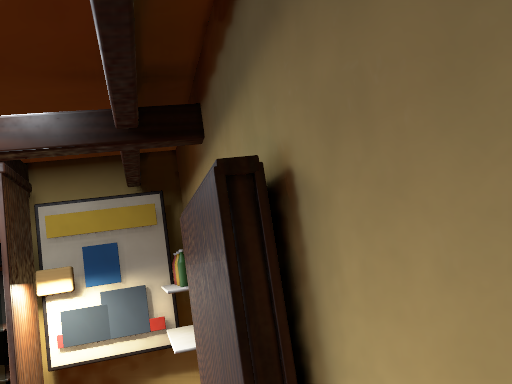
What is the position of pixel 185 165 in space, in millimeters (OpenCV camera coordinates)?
(-546, -205, 3538)

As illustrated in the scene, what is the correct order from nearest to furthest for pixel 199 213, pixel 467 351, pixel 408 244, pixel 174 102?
1. pixel 467 351
2. pixel 408 244
3. pixel 199 213
4. pixel 174 102

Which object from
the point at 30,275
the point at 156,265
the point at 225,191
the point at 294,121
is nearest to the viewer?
the point at 294,121

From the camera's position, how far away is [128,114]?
218.5cm

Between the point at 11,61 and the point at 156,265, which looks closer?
the point at 11,61

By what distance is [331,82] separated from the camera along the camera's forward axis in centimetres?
90.4

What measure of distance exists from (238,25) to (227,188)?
633mm

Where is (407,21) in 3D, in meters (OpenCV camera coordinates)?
(0.215, -0.241, 0.647)

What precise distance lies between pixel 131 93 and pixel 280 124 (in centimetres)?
94.9

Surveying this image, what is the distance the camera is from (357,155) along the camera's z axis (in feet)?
2.737

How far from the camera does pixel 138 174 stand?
3549 millimetres

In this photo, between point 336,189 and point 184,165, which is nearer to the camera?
point 336,189

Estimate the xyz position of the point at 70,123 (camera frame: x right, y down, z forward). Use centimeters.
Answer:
(-94.5, -34.9, 232.8)

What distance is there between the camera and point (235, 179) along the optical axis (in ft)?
4.058

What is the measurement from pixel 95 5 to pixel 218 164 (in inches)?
22.48

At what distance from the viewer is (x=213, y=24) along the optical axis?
1935 mm

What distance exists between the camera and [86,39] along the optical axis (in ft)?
6.654

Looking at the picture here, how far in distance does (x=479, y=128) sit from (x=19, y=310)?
3144 millimetres

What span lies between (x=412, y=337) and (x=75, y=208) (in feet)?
11.184

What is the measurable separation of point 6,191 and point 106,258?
95.2 cm

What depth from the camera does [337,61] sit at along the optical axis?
0.869 m

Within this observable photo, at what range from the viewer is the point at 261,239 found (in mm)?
1231

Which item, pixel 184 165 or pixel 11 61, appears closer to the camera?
pixel 11 61
